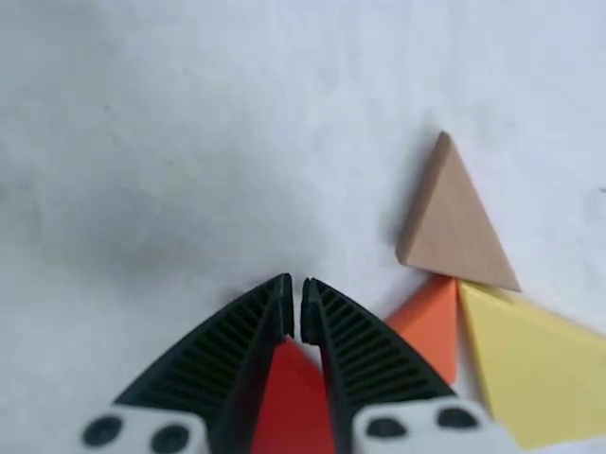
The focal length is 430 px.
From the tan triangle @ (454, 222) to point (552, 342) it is 1.9 inches.
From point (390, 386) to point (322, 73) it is 2.8 inches.
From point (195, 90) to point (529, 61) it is 3.1 inches.
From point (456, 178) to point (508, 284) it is 1.3 inches.
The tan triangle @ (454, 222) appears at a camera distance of 4.2 inches.
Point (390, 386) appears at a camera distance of 3.3 inches.
